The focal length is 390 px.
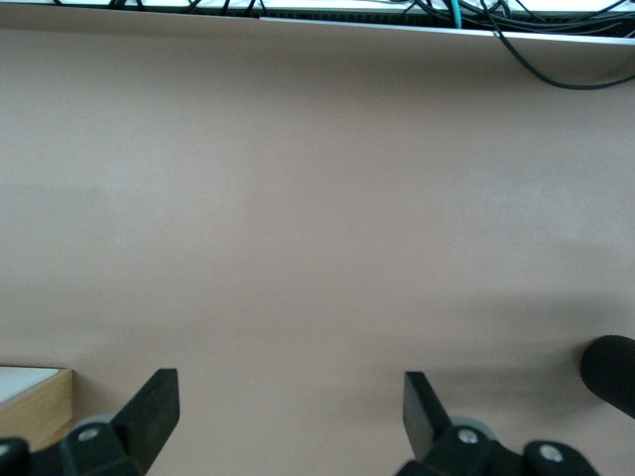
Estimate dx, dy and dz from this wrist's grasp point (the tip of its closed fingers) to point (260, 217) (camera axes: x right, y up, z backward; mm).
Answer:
(-75, 92, -393)

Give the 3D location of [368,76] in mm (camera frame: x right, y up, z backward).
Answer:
(70, 234, -549)

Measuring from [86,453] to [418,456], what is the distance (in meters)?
0.099

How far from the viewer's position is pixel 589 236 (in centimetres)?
55.4

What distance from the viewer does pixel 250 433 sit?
567 millimetres

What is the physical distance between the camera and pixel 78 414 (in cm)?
56.8

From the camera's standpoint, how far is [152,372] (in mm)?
565

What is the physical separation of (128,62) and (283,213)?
0.313 m

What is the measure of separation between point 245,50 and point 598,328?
65.5 cm

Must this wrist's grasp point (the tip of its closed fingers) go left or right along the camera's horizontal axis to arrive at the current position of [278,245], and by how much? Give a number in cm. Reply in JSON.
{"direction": "left", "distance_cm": 5.0}

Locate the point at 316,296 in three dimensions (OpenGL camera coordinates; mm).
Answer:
(-6, -82, -560)

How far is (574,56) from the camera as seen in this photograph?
0.543m

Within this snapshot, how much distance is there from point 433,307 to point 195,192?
38.3 cm

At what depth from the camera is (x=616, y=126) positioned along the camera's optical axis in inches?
21.59

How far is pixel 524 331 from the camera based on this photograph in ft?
1.834

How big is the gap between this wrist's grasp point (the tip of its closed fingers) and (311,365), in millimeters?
419

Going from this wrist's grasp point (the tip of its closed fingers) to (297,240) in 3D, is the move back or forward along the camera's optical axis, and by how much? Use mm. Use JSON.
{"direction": "forward", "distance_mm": 394}

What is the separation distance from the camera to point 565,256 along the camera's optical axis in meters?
0.555

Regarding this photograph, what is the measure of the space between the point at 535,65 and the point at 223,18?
0.449 m

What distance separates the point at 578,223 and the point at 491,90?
0.231 meters

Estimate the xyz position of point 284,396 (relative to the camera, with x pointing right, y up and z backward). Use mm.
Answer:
(-53, -231, -565)

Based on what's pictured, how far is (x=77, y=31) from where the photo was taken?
550mm
